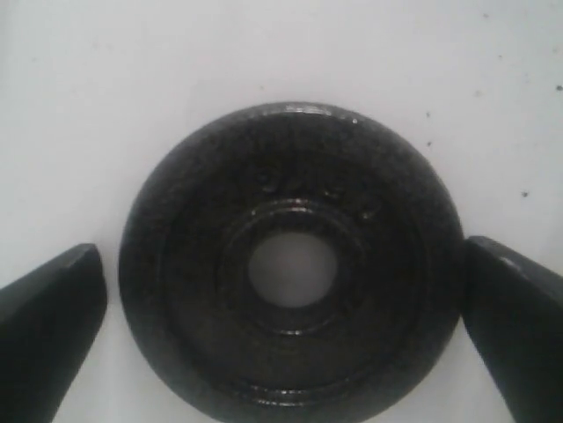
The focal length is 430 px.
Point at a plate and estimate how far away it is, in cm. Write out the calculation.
Position in the image: (193, 263)
Opposite edges: (119, 262), (459, 262)
Size in the image = 459 − 119 = 340 px
Physical size ≈ 9.6 cm
Distance = focal length × physical size ÷ size in the image = 430 × 9.6 ÷ 340 = 12.1 cm
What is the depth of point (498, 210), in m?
0.133
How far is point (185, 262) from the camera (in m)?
0.123
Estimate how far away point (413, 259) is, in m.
0.122
